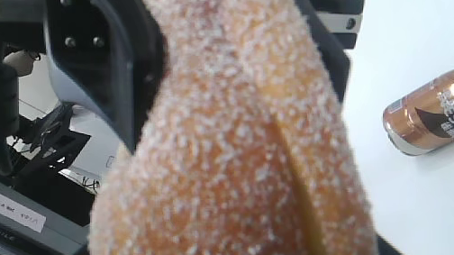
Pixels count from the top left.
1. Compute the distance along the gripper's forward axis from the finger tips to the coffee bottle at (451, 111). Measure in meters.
0.264 m
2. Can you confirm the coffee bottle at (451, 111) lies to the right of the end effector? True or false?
true
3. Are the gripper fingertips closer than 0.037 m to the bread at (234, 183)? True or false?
false
